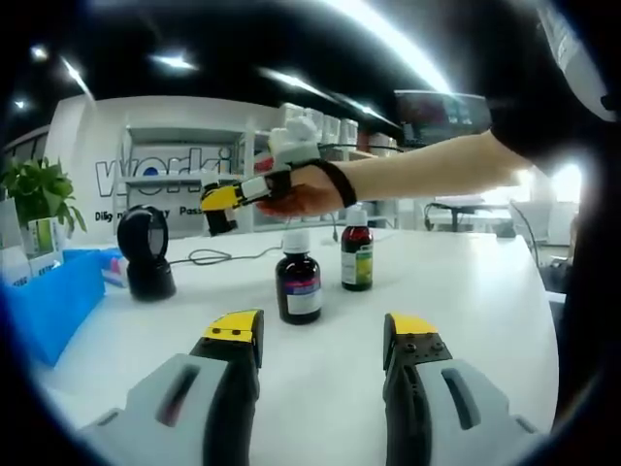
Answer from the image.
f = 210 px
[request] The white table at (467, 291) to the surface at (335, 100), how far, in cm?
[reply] The distance is about 337.0 cm.
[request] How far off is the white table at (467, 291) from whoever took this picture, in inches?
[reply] It's 9.1 in away.
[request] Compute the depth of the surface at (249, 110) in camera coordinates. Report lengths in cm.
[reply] Roughly 249.8 cm.
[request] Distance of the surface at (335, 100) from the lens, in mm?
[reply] Somewhere near 2817 mm.
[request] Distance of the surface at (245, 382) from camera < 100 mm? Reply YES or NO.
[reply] YES
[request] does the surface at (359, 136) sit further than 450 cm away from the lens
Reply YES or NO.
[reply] NO
